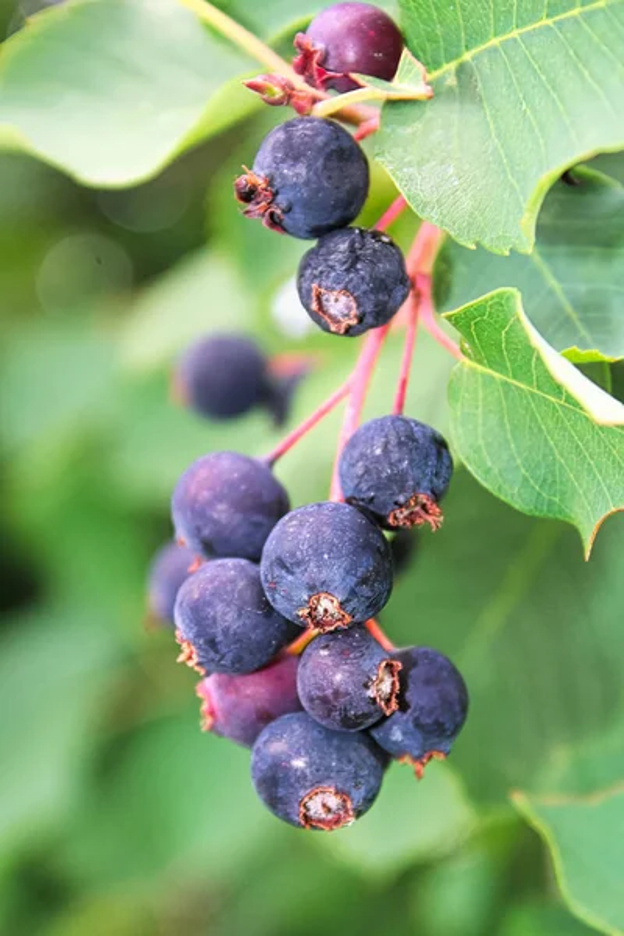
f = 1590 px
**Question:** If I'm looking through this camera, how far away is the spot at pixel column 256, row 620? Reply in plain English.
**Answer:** The spot at pixel column 256, row 620 appears at a camera distance of 136 mm.

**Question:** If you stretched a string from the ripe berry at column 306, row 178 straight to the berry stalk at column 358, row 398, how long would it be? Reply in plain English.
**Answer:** The berry stalk at column 358, row 398 lies at a distance from the ripe berry at column 306, row 178 of about 23 mm.

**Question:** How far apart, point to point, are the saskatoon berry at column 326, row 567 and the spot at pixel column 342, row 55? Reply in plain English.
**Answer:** The Euclidean distance from the saskatoon berry at column 326, row 567 to the spot at pixel column 342, row 55 measures 47 mm.

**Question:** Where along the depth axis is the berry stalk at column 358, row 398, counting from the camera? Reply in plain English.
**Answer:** The berry stalk at column 358, row 398 sits 147 mm from the camera.

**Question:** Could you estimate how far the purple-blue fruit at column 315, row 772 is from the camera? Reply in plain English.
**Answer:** Along the camera's viewing axis, the purple-blue fruit at column 315, row 772 is 134 mm out.

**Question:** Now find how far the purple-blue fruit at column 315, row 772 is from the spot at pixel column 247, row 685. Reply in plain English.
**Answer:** The spot at pixel column 247, row 685 and the purple-blue fruit at column 315, row 772 sit about 12 mm from each other.

